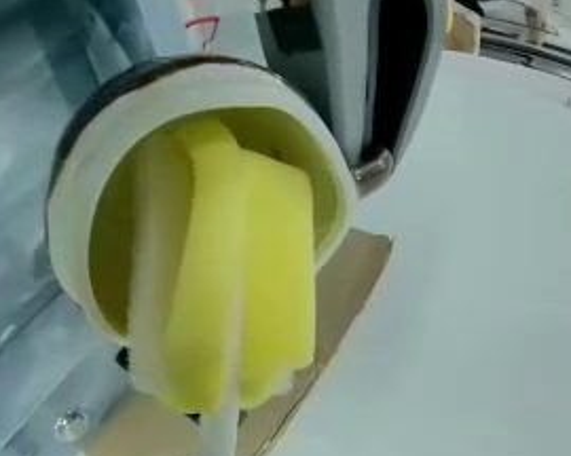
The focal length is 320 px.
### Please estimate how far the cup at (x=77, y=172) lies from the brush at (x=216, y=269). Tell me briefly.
It's about 4.6 centimetres.

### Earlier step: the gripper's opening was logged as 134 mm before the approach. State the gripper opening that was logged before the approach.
The gripper opening was logged as 134 mm.

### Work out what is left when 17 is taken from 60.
43 is left

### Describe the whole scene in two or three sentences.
A cup with a pale rim is tipped so that its opening faces the camera, and a yellow sponge-like item with a whitish handle sticks out of it. A grey and black part is beside the cup at the top, and a brown, cardboard-like piece lies beneath it. A plain white surface fills the right side, with shiny bluish-grey material on the left.

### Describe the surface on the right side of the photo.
It is a smooth, plain white surface, like a tabletop.

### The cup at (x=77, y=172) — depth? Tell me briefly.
About 6.0 centimetres.

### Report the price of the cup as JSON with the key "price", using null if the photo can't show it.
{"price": null}

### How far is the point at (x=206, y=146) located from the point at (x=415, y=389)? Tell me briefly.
46.1 centimetres or so.

